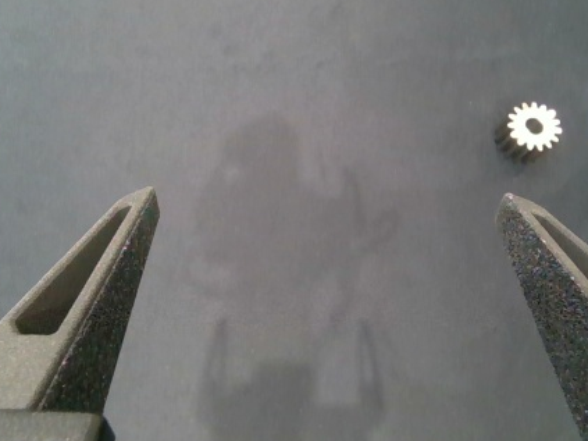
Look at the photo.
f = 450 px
| the gear near (530, 134) depth (from camera) | 34.9 centimeters |
| the gear near (530, 134)_width | 3.8 centimeters |
